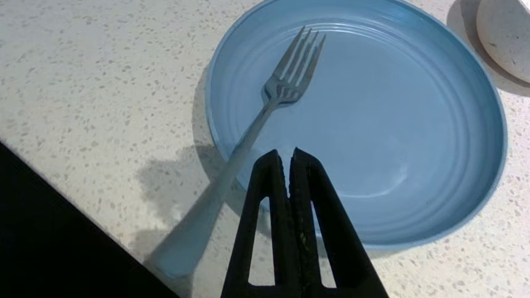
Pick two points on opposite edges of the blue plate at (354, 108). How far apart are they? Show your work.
Physical span ≈ 19.5 cm
Opposite edges: (220, 42), (498, 180)
Apparent span = √((498 − 220)² + (180 − 42)²) = 310 px
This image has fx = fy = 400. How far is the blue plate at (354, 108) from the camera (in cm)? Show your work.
Distance from the camera = focal length × physical span / apparent span = 400 × 19.5 / 310 = 25.2 cm
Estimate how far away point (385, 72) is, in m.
0.289
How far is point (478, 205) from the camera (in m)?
0.231
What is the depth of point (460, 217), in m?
0.233
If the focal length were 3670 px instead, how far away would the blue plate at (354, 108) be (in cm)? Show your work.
Distance from the camera = focal length × physical span / apparent span = 3670 × 19.5 / 310 = 230.9 cm
